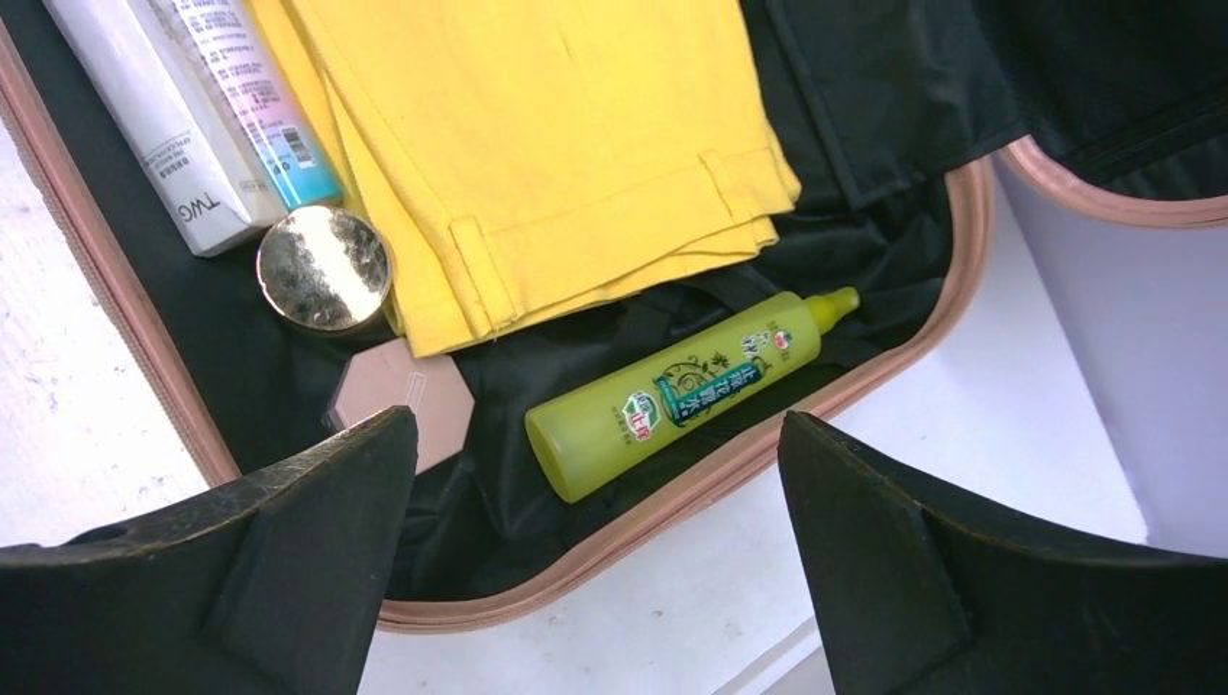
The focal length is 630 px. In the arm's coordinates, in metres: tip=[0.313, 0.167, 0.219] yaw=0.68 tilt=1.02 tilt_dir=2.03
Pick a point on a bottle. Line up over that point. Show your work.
Bottle: pixel (607, 423)
Going straight down, the gripper lands at: (480, 417)
Error right in the image ≈ 0.052 m
Error up in the image ≈ -0.002 m
Image right, in the arm's axes = (cos(yaw), sin(yaw)) = (cos(0.68), sin(0.68)) = (0.778, 0.629)
Image up, in the arm's axes = (-sin(yaw), cos(yaw)) = (-0.629, 0.778)
Move = error right * image right + error up * image up = 0.052 * (0.778, 0.629) + (-0.002) * (-0.629, 0.778) = (0.042, 0.031) m
Goal = tip + move = (0.313, 0.167) + (0.042, 0.031) = (0.355, 0.198) m
Distance to move = sqrt(0.042^2 + 0.031^2) = 0.052 m
Lined up before moving (within 0.02 m)? 0.052 >= 0.02, so no
